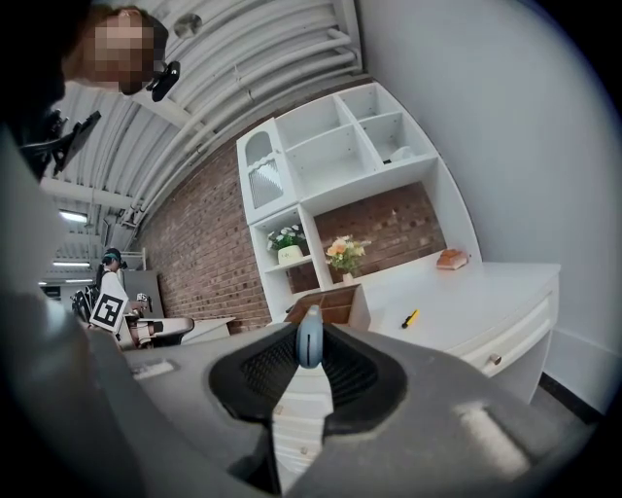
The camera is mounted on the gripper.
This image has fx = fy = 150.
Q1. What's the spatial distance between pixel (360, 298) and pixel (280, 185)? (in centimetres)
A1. 61.5

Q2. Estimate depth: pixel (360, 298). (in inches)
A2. 14.0

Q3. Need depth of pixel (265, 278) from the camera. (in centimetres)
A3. 69.0

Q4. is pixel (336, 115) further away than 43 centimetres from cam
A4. yep

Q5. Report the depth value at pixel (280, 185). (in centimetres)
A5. 68.1

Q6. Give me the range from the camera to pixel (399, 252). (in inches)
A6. 31.7

